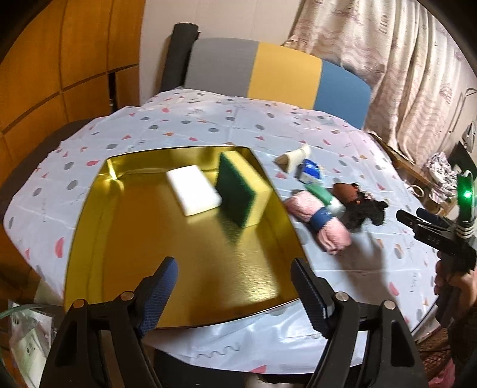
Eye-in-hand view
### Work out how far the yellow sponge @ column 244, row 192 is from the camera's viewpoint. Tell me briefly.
The yellow sponge @ column 244, row 192 sits 23.5 centimeters from the camera.

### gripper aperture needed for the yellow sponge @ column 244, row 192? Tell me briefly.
To fit around the yellow sponge @ column 244, row 192, the fingers should spread 9.9 centimeters.

